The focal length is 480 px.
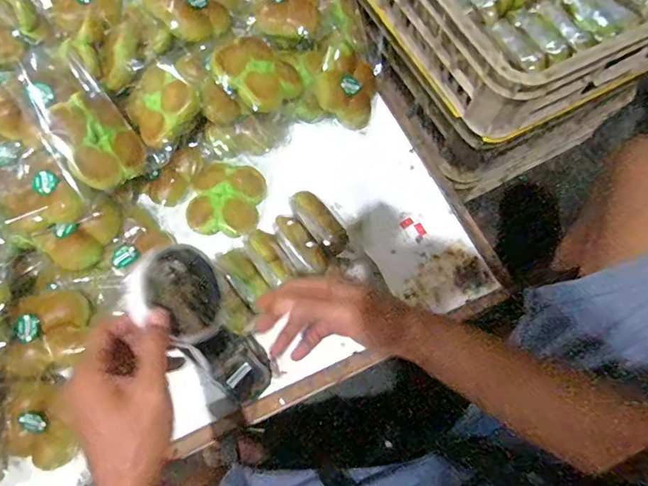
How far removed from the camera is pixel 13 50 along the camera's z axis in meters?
0.742

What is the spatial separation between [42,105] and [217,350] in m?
0.391

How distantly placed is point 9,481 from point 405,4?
2.889 feet

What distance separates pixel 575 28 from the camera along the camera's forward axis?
26.79 inches

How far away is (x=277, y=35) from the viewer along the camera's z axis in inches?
29.44

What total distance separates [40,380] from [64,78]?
17.04 inches

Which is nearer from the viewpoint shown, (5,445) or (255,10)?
(5,445)

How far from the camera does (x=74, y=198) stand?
2.039 ft

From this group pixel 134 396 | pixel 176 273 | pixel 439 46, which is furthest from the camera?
pixel 439 46

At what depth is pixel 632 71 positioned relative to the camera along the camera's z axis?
75.9cm

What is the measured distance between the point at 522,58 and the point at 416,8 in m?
0.181

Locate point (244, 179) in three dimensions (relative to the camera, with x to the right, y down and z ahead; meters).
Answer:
(-0.124, -0.098, 0.742)

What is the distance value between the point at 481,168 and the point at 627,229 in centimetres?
37.7

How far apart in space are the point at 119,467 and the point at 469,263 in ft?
1.858

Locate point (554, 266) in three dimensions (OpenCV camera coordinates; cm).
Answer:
(28.2, 2.9, 61.7)

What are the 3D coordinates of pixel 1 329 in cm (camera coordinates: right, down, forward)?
(-41.6, 11.1, 59.5)

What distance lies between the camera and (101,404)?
0.315m

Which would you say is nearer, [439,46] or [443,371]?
[443,371]

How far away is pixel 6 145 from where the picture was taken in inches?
25.81

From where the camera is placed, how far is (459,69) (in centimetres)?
71.3

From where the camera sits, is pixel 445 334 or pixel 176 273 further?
pixel 445 334

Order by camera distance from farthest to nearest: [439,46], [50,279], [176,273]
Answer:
[439,46] > [50,279] > [176,273]

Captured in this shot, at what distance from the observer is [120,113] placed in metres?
0.685
